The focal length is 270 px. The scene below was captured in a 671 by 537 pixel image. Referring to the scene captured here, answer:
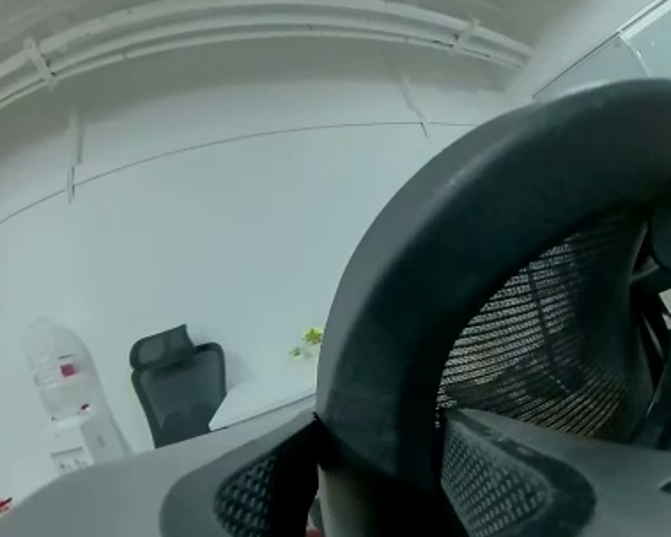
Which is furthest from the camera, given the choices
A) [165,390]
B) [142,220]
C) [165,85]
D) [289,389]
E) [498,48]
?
[498,48]

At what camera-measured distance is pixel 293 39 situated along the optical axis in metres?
2.290

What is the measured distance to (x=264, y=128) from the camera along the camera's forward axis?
1.963 m

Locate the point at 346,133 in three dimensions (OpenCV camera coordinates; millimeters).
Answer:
(65, -1110, 2108)

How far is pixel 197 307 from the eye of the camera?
157.3cm

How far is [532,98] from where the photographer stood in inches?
99.03

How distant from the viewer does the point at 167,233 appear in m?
1.636

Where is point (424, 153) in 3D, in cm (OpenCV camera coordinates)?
(77.3, -105.4, 224.7)

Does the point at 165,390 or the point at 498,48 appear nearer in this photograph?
the point at 165,390

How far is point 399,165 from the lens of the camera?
2.143 metres

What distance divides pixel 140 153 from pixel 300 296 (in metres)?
1.569

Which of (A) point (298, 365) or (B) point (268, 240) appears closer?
(A) point (298, 365)

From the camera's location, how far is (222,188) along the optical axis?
5.840 ft

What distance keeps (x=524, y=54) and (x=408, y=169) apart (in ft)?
7.937

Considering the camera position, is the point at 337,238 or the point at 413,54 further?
the point at 413,54

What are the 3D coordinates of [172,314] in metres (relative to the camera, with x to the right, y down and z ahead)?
(-0.993, 0.267, 1.536)

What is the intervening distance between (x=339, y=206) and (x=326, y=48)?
184.2cm

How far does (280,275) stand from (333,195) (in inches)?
27.42

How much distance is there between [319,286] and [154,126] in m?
1.752

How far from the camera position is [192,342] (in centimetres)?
137.2

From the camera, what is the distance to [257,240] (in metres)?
1.746

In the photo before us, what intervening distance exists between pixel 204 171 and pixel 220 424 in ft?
5.254

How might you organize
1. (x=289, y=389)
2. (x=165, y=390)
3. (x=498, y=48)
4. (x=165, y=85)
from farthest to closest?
(x=498, y=48) > (x=165, y=85) > (x=165, y=390) > (x=289, y=389)
